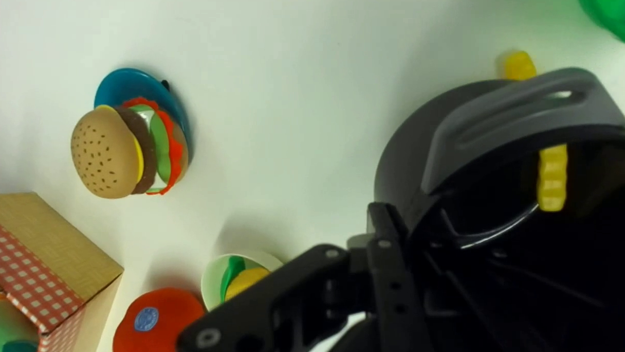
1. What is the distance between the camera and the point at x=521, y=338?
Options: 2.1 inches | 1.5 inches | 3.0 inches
3.0 inches
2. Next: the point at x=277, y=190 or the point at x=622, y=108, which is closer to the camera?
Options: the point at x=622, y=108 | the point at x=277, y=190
the point at x=622, y=108
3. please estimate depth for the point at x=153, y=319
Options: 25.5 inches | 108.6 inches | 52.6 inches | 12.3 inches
12.3 inches
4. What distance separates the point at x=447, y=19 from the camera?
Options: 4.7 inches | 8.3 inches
8.3 inches
